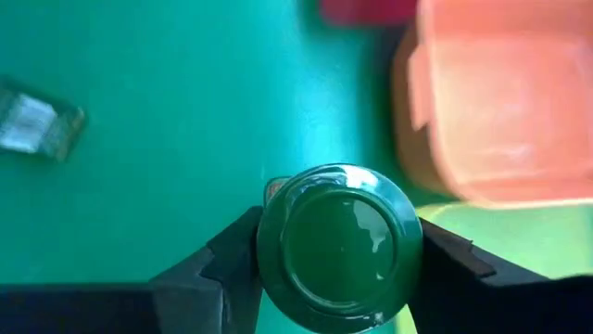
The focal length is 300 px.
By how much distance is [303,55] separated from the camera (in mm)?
240

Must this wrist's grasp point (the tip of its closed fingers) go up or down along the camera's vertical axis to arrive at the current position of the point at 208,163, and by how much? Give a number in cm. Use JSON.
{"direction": "up", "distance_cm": 2.2}

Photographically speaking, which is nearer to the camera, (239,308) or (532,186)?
(239,308)

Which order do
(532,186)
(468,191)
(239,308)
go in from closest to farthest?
(239,308)
(468,191)
(532,186)

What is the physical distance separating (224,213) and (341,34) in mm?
168

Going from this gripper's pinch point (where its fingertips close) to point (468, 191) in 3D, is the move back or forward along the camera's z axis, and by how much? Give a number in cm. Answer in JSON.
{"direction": "forward", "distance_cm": 4.6}

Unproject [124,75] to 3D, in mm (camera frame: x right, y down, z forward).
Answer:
(-131, -70, 224)

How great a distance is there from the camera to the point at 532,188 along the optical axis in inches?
8.12

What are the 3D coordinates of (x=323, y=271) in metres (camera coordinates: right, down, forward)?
(0.006, 0.026, 0.078)

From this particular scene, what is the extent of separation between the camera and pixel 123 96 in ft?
0.732

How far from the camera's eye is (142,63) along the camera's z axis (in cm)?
22.6

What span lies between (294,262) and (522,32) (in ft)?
0.913

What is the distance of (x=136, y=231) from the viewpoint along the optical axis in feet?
0.706

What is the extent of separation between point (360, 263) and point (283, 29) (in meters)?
0.213

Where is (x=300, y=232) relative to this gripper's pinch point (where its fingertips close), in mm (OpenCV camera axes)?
(-10, -2, -31)

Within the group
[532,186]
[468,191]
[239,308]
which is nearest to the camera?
[239,308]

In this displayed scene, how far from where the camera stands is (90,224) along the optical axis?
0.697 feet

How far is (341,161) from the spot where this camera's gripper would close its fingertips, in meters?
0.129

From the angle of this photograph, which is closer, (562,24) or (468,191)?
(468,191)

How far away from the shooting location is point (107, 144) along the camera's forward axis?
0.718 feet

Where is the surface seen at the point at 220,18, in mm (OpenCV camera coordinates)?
(-62, -118, 236)

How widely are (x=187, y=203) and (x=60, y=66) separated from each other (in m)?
0.138

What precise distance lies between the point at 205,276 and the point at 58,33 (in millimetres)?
258

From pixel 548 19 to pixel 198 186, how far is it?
0.964ft

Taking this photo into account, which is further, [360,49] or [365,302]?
[360,49]

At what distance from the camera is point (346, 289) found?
0.078 meters

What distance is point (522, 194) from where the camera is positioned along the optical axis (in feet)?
0.597
